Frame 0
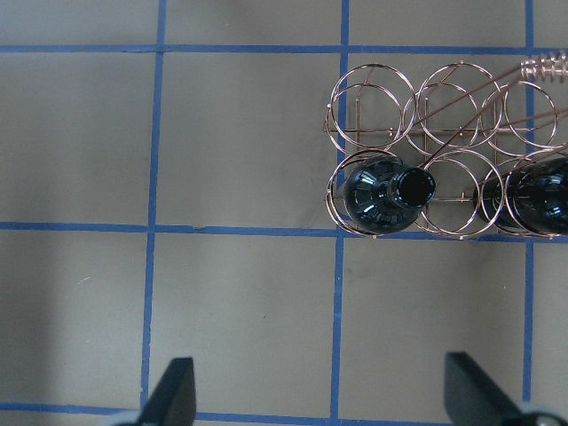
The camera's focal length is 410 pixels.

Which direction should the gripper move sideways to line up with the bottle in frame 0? right
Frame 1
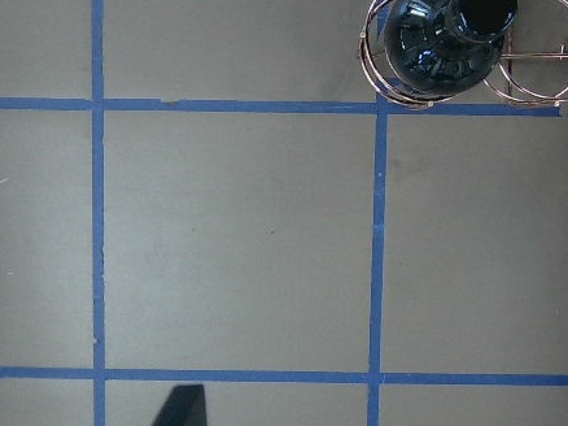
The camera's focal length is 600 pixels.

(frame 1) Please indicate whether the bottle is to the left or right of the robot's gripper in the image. right
